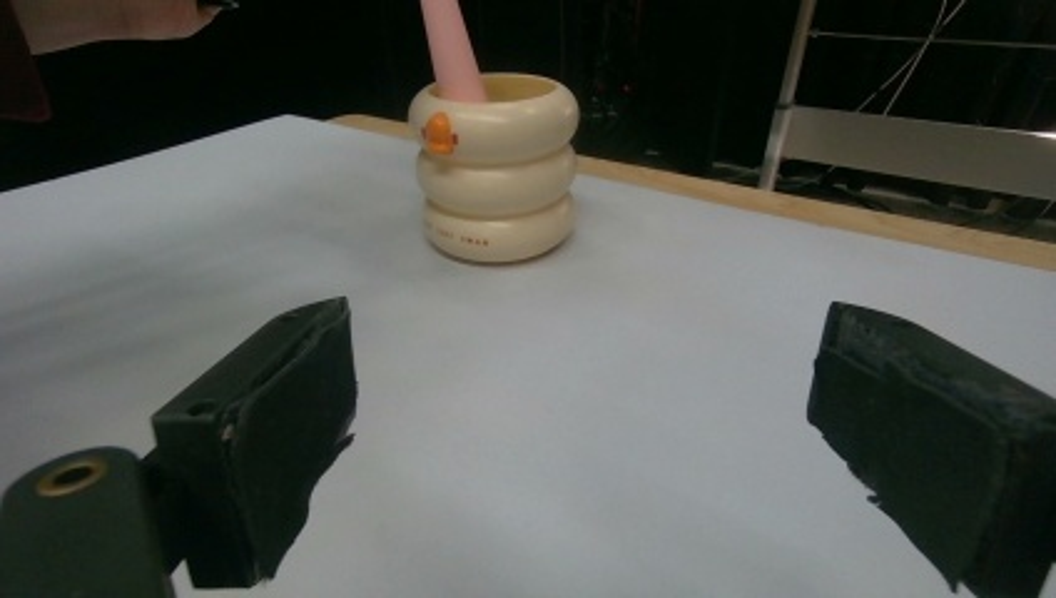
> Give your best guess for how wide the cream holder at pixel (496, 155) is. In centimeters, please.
I'd put it at 9.5 cm.
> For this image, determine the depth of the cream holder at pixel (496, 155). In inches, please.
It's about 11.8 in away.
